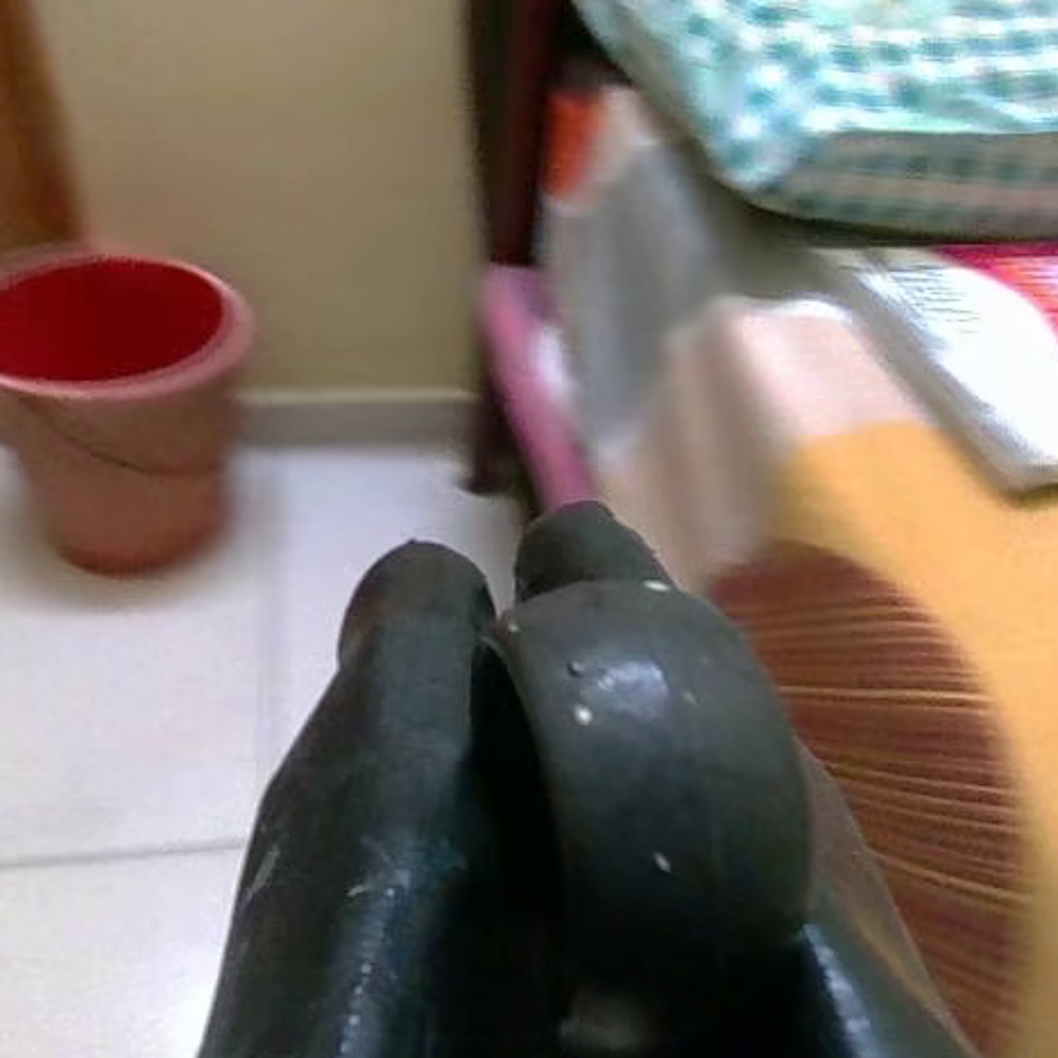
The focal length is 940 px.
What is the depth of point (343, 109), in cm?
95.1
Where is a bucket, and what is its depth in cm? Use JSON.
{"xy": [37, 334], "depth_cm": 102.3}
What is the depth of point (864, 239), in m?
0.549
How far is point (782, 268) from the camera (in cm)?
54.0
